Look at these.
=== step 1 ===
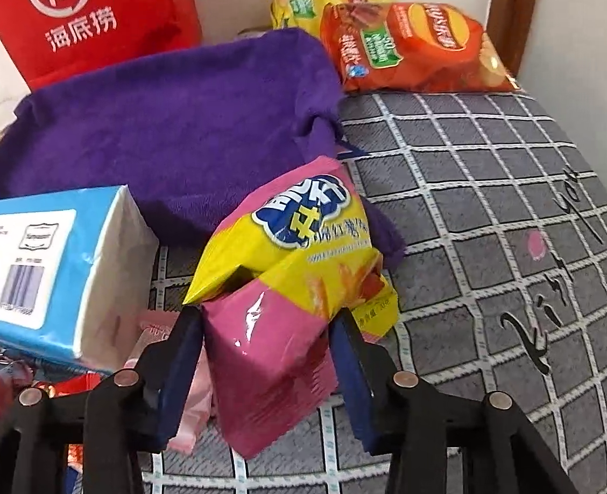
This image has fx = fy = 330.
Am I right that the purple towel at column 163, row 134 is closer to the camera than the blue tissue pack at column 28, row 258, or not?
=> no
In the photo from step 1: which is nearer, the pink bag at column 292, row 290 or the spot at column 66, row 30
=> the pink bag at column 292, row 290
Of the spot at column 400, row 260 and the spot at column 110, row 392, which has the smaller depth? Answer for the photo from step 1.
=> the spot at column 110, row 392
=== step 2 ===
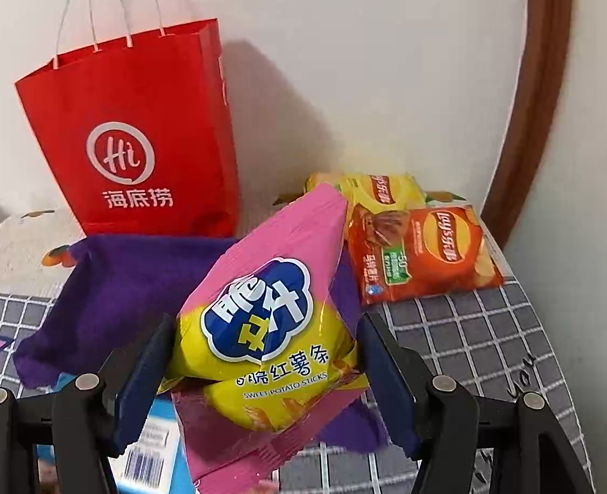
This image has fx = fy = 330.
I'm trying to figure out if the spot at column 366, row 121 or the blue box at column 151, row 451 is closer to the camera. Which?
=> the blue box at column 151, row 451
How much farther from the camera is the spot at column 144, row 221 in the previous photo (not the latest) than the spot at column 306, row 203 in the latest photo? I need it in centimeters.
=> 4.5 cm
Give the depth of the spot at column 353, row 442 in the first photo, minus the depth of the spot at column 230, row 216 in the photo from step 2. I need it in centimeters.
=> -27.4 cm
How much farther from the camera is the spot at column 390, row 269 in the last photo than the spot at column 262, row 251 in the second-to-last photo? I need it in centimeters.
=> 25.3 cm
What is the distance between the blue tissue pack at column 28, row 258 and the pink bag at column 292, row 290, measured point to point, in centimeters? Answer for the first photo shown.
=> 13.3 cm
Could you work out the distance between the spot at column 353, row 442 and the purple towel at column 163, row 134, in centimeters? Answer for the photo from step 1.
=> 26.1 cm
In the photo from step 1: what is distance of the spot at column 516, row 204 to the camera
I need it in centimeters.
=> 20.3 cm
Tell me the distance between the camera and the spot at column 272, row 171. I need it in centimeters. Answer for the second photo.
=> 49.8 cm
